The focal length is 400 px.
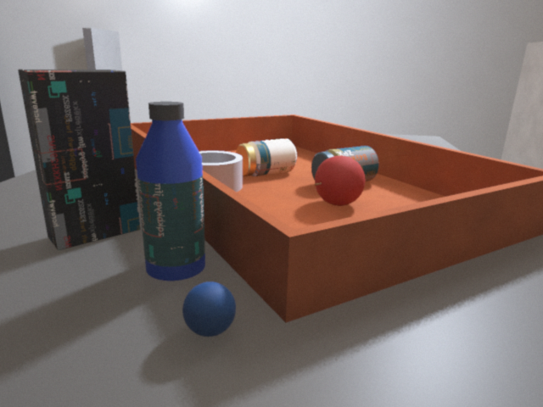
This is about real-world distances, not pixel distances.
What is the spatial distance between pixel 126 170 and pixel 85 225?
76 millimetres

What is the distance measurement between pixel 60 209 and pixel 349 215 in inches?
13.66

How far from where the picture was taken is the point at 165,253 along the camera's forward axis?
1.187 ft

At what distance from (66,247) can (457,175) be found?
538mm

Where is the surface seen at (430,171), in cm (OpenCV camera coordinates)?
(25.6, -5.1, 64.2)

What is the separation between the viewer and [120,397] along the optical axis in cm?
24.3

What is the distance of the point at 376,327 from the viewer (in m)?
0.32

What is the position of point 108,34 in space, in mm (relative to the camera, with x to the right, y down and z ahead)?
(-946, -981, 2294)

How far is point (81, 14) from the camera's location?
90.33 inches

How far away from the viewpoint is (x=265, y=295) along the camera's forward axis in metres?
0.34

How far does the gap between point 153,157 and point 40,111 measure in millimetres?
136

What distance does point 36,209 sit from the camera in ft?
1.76

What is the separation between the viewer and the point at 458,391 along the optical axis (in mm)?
256

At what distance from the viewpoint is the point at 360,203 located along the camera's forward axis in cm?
58.5

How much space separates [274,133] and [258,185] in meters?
0.32

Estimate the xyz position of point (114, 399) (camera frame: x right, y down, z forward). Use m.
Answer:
(-0.096, 0.119, 0.241)

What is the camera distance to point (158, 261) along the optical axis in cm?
36.6

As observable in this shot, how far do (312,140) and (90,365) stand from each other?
71.8 centimetres
